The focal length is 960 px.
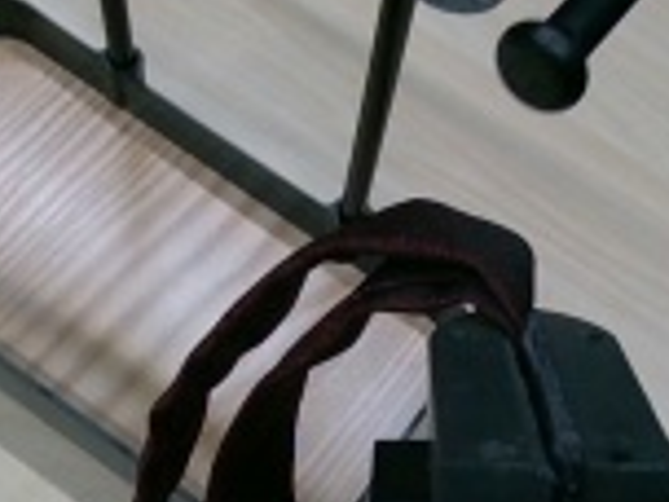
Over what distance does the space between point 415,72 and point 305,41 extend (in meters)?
0.043

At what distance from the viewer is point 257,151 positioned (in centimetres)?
34.6

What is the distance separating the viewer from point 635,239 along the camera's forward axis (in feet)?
1.145

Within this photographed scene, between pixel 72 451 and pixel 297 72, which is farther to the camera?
pixel 297 72

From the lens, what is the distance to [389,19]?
0.717 ft

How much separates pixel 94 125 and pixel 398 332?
122 millimetres

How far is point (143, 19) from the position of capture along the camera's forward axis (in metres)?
0.370

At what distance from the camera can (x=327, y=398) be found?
0.293 meters

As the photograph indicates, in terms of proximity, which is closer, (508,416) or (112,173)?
(508,416)

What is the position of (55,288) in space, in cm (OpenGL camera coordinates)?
(-8.4, -1.2, -30.0)

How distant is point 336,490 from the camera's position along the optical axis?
0.913 feet

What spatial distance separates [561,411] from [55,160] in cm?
26.5

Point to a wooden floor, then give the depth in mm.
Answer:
(37, 195), 315 mm

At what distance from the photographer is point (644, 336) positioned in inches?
12.90

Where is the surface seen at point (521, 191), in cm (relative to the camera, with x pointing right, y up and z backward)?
(7.0, 2.2, -35.3)

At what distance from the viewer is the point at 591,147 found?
369mm

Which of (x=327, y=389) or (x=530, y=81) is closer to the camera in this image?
(x=530, y=81)

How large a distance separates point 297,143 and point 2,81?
0.326ft
